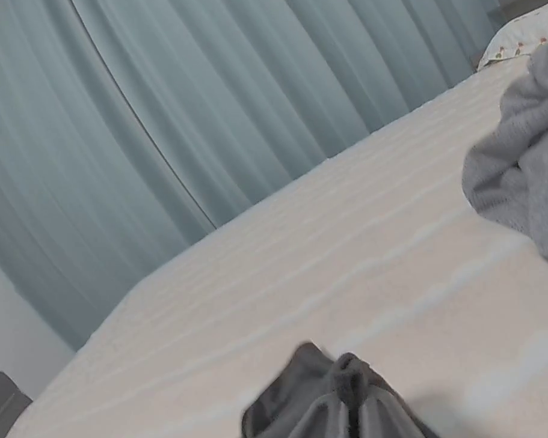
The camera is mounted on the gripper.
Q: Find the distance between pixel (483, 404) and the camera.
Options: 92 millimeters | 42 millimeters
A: 92 millimeters
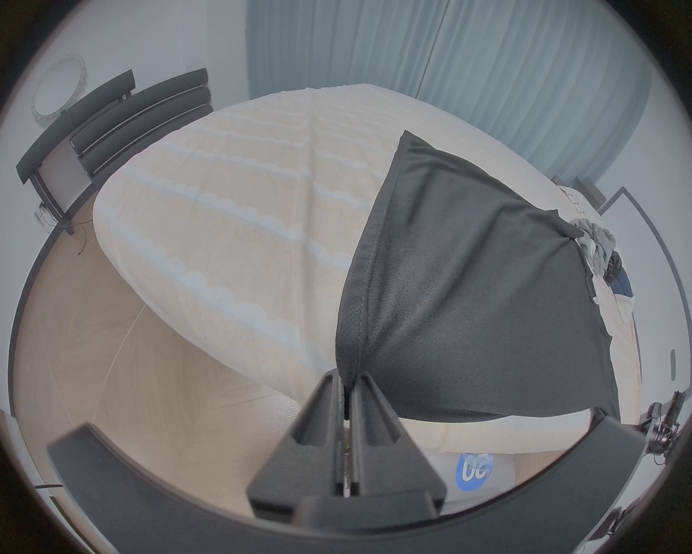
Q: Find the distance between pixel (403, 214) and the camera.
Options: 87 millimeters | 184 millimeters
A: 184 millimeters
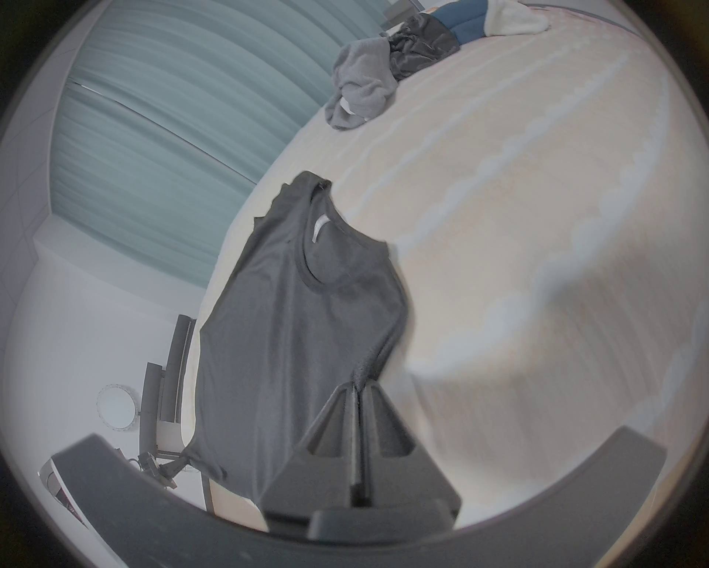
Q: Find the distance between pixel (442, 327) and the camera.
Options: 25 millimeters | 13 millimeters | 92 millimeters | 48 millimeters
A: 92 millimeters
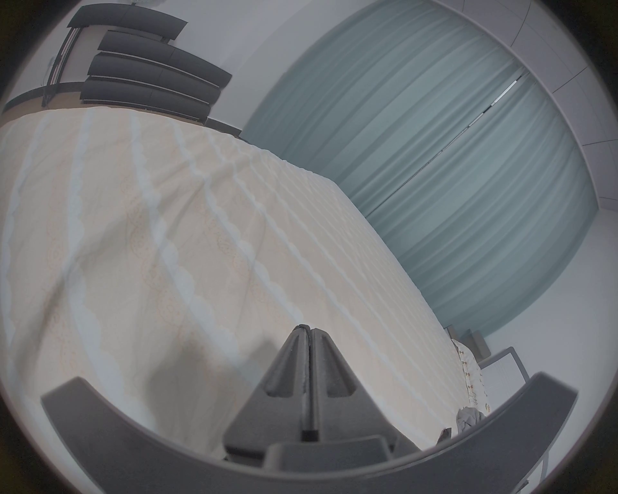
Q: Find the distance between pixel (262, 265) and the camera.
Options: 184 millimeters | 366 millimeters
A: 184 millimeters
